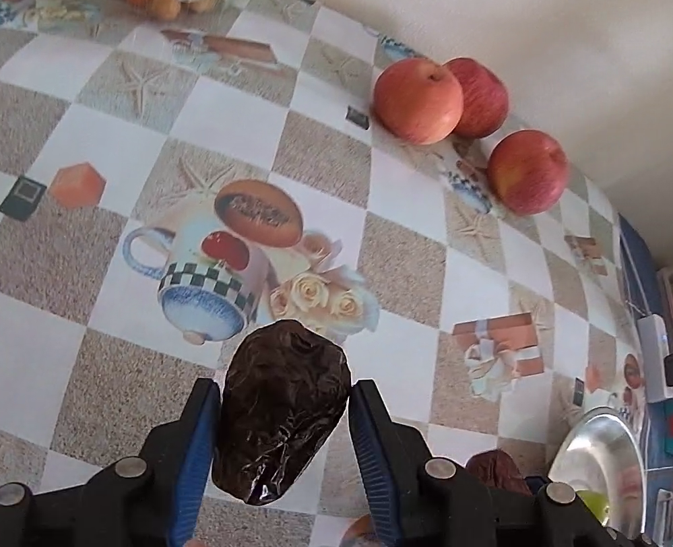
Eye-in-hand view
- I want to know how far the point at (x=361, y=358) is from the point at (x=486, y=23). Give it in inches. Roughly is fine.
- Just about 14 in.
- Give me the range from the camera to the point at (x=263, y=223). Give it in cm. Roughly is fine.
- It's 22 cm away.
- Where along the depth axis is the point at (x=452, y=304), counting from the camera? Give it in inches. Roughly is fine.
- It's roughly 10 in from the lens.
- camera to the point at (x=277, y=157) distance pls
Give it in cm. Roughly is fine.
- Close to 24 cm.
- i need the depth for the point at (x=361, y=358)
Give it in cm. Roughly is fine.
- Its depth is about 22 cm.
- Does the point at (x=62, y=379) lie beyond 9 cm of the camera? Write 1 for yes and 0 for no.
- 1
